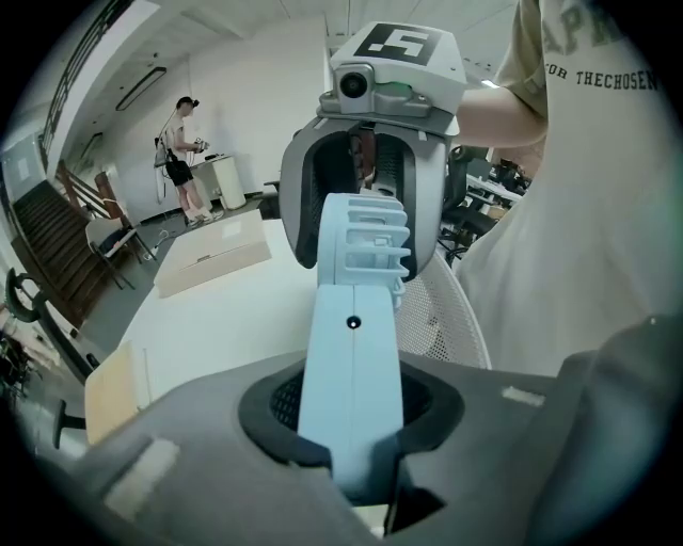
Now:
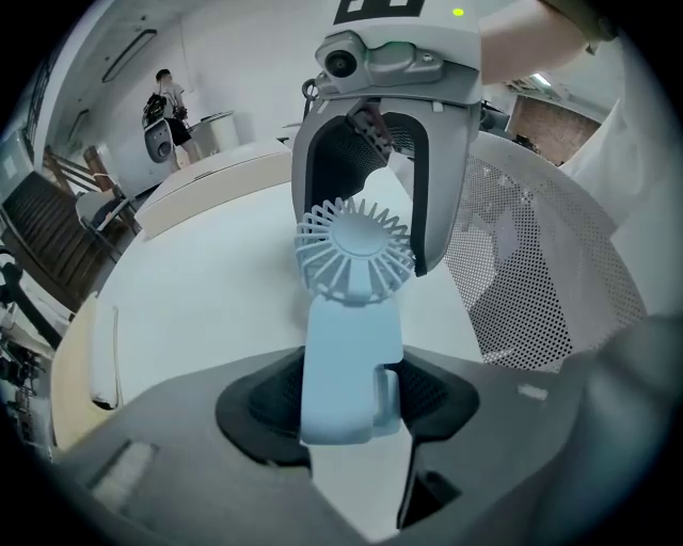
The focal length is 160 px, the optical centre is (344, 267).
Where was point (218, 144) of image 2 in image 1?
[220, 184]
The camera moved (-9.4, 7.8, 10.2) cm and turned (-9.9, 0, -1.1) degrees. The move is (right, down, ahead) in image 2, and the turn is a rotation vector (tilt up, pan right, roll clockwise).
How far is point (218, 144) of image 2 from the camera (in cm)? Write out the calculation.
Match in image 1: (220, 184)
Lens distortion: too large to triangulate
Estimated depth ≈ 136.4 cm
